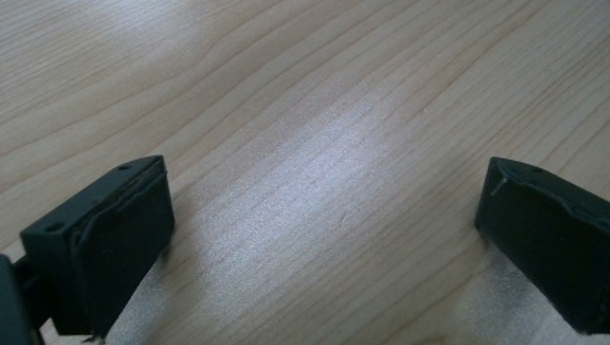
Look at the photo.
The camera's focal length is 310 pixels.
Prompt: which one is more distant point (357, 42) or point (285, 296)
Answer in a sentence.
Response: The more distant is point (357, 42).

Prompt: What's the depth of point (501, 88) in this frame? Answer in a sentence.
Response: It's about 119 millimeters away.

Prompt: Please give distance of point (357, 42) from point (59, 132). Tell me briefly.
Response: Roughly 115 millimeters.

